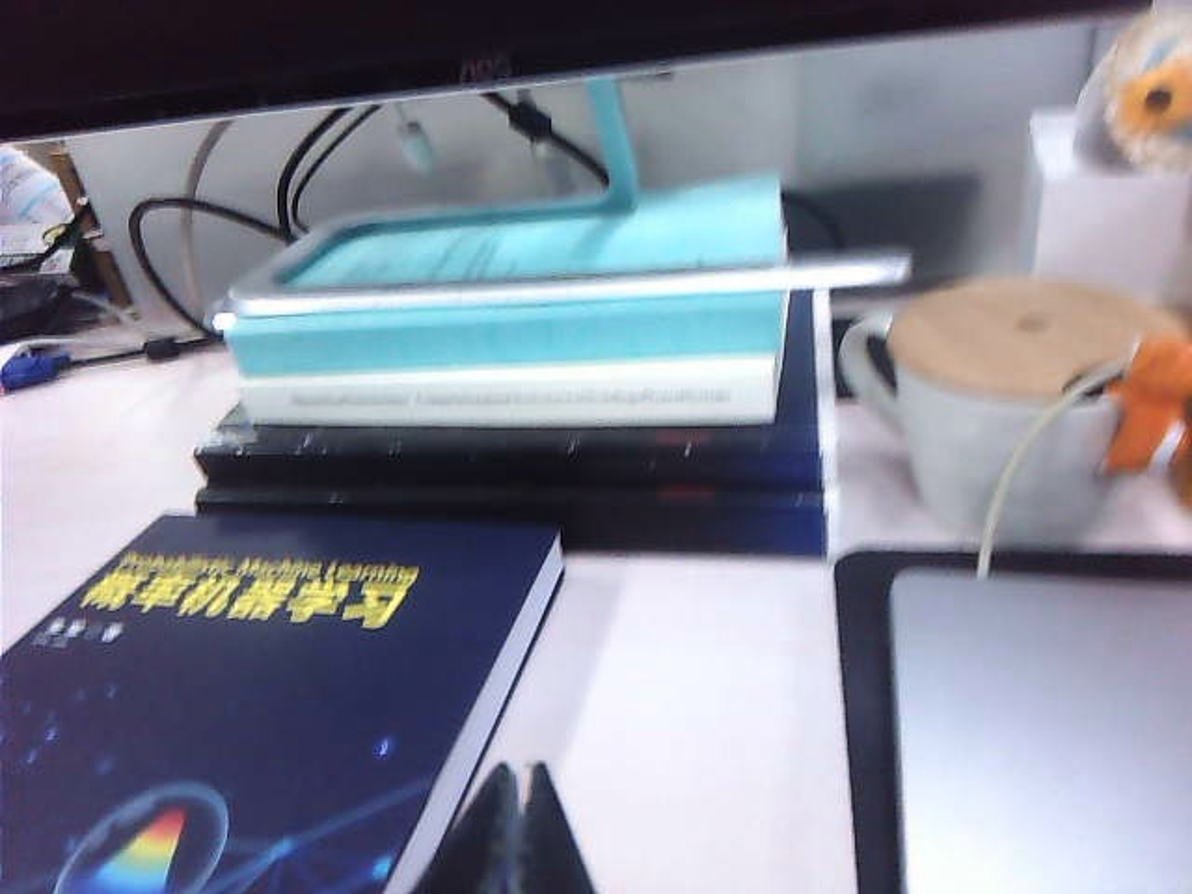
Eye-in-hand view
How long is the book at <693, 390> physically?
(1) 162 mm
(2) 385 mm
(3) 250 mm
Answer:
(3)
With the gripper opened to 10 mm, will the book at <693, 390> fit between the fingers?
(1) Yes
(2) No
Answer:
(2)
